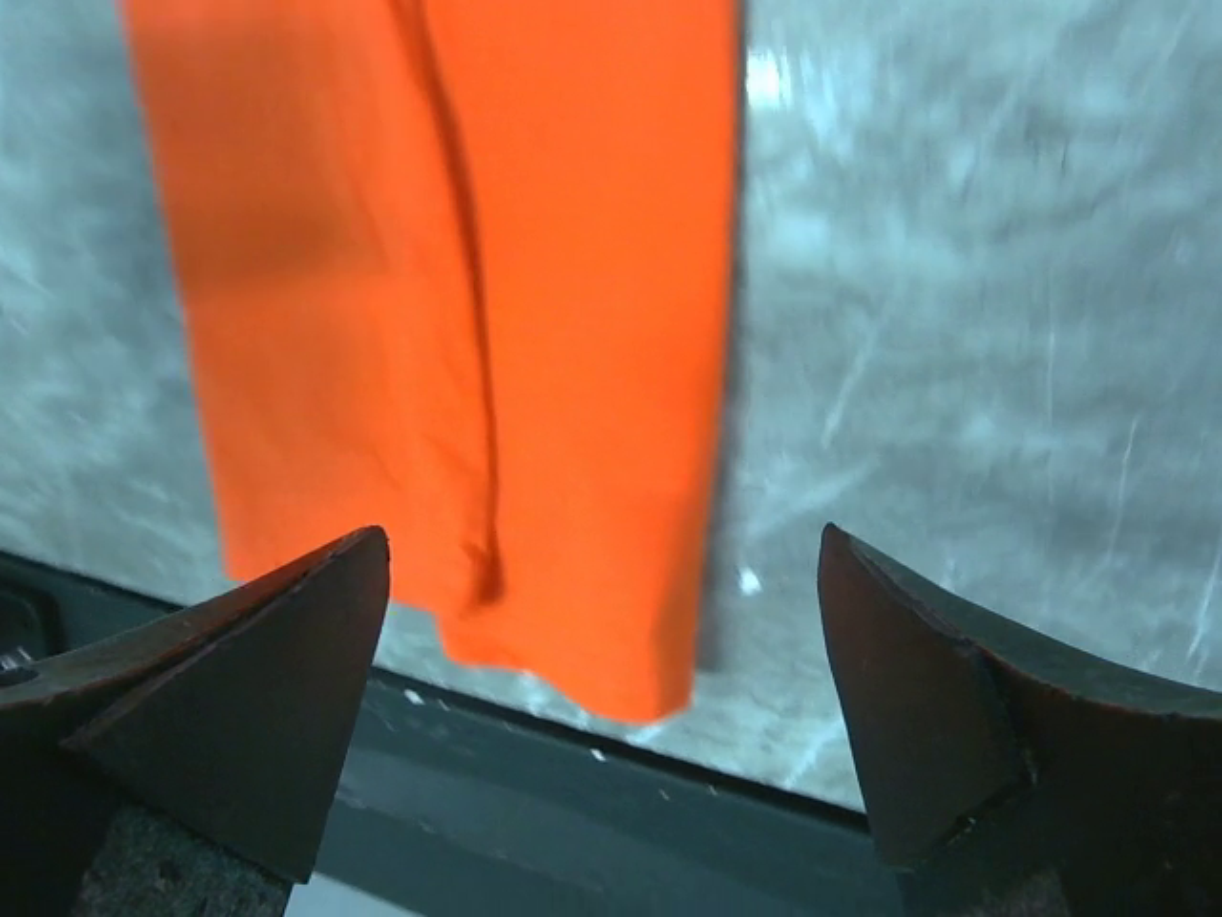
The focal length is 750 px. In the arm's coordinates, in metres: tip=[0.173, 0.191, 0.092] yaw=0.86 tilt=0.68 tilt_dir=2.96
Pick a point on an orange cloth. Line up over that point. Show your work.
Orange cloth: at (451, 211)
Spot straight below the gripper: (703, 453)
Gap right in the image: about -0.079 m
Gap up in the image: about 0.065 m
Image right, in the arm's axes = (cos(yaw), sin(yaw)) = (cos(0.86), sin(0.86)) = (0.652, 0.758)
Image up, in the arm's axes = (-sin(yaw), cos(yaw)) = (-0.758, 0.652)
Move = gap right * image right + gap up * image up = -0.079 * (0.652, 0.758) + 0.065 * (-0.758, 0.652) = (-0.101, -0.018) m
New position = tip + move = (0.173, 0.191) + (-0.101, -0.018) = (0.072, 0.173) m
Distance to move = sqrt((-0.101)^2 + (-0.018)^2) = 0.103 m
Already lined up (within 0.02 m)? 0.103 >= 0.02, so no
